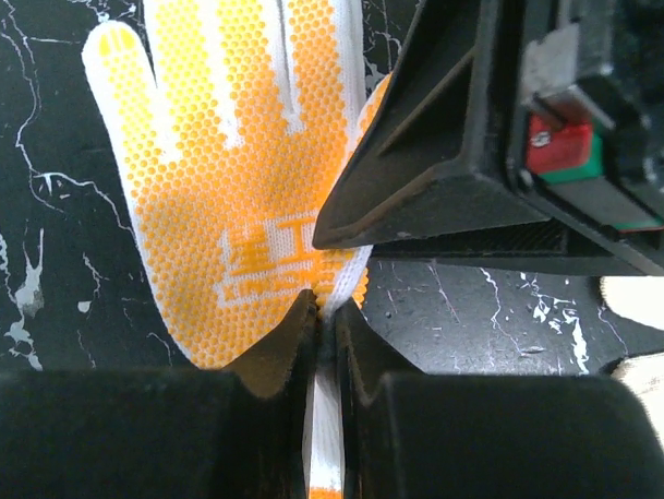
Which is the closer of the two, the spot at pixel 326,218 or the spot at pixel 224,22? The spot at pixel 326,218
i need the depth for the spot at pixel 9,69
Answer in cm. 18.9 centimetres
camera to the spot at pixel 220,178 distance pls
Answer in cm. 17.5 centimetres
